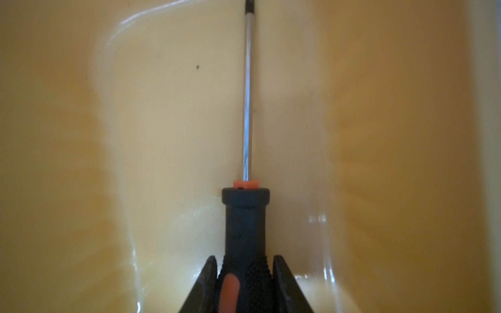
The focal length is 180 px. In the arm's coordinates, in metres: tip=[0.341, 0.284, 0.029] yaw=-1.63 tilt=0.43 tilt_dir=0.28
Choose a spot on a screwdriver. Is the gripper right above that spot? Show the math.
Screwdriver: pixel (245, 216)
Spot straight below the gripper: (244, 262)
Gap right in the picture ≈ 0.002 m
Gap up in the picture ≈ 0.026 m
Picture right, in the arm's axes = (cos(yaw), sin(yaw)) = (cos(-1.63), sin(-1.63)) = (-0.059, -0.998)
Picture up, in the arm's axes = (-sin(yaw), cos(yaw)) = (0.998, -0.059)
Move = gap right * picture right + gap up * picture up = 0.002 * (-0.059, -0.998) + 0.026 * (0.998, -0.059) = (0.026, -0.004) m
Goal = tip + move = (0.341, 0.284) + (0.026, -0.004) = (0.367, 0.280) m
Distance to move = sqrt(0.026^2 + (-0.004)^2) = 0.026 m
Lined up (within 0.02 m)? 0.026 >= 0.02, so no
